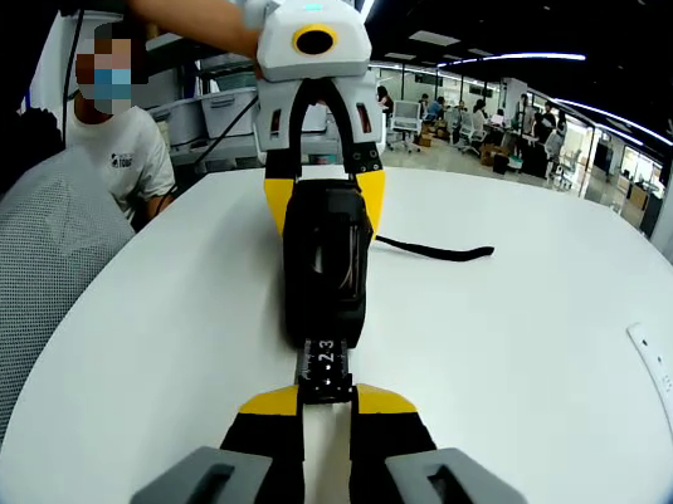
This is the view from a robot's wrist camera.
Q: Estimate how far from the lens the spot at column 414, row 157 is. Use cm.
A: The camera is 367.6 cm from the spot at column 414, row 157.
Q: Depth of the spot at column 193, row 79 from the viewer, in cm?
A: 200.2 cm or so.
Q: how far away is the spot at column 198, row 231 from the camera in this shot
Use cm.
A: It's about 28.1 cm away.
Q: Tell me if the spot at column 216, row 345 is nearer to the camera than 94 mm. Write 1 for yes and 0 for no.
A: 0
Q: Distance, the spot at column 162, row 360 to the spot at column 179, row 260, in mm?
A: Close to 121 mm.
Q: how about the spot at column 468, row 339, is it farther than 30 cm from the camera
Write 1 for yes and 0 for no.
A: 0
